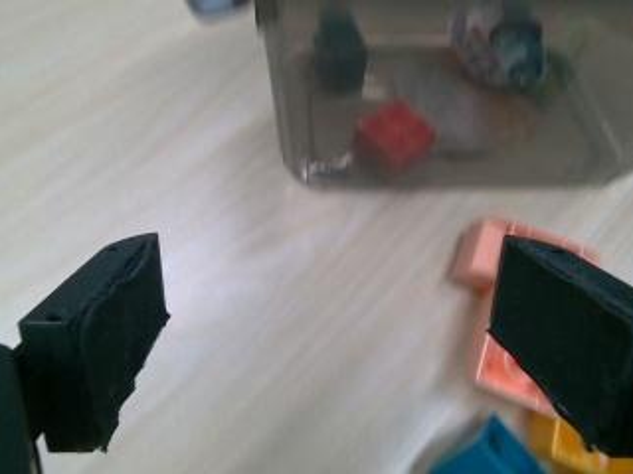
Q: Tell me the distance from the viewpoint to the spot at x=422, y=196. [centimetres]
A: 25 centimetres
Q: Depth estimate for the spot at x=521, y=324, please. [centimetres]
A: 9 centimetres
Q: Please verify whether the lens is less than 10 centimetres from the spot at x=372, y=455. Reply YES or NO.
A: NO
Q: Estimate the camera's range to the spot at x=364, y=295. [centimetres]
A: 21 centimetres
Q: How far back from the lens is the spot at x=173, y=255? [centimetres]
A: 22 centimetres
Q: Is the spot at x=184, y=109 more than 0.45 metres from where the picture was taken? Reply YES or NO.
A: NO
